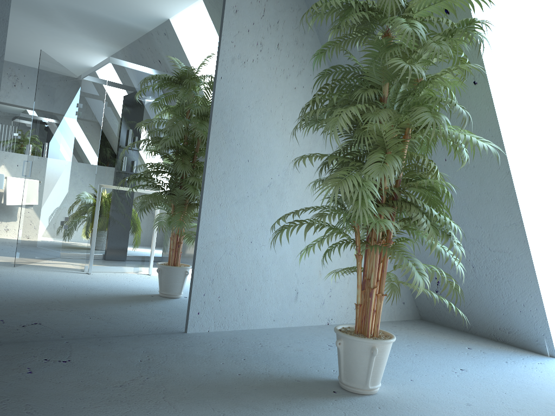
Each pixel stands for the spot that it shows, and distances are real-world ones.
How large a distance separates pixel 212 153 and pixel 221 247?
0.58 m

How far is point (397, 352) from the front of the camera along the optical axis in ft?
9.72

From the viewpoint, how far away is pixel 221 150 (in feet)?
9.58

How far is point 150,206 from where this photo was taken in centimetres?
269

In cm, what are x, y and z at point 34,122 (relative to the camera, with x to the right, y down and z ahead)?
(-117, -41, 232)

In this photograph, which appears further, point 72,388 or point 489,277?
point 489,277

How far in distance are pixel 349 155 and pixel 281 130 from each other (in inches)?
38.2

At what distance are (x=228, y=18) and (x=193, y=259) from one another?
4.82 ft

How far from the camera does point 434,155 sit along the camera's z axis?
10.3ft

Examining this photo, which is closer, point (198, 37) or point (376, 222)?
point (376, 222)

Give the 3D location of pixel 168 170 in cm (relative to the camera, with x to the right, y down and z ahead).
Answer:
(-62, -21, 274)

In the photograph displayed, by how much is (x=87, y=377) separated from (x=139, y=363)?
28 centimetres

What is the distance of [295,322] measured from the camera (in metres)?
3.34

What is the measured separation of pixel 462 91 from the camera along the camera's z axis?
2744 millimetres

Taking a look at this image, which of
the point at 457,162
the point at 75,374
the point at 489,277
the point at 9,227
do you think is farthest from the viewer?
the point at 489,277

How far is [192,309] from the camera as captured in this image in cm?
286

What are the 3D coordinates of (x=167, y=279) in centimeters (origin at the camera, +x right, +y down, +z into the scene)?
(-64, 41, 277)

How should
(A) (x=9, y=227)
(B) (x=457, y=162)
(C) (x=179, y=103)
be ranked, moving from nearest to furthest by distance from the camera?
(A) (x=9, y=227)
(C) (x=179, y=103)
(B) (x=457, y=162)

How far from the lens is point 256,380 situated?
218 cm

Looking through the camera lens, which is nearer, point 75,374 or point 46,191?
point 75,374

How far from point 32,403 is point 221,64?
203 cm

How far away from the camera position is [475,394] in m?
2.34

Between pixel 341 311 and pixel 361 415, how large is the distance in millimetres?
1692
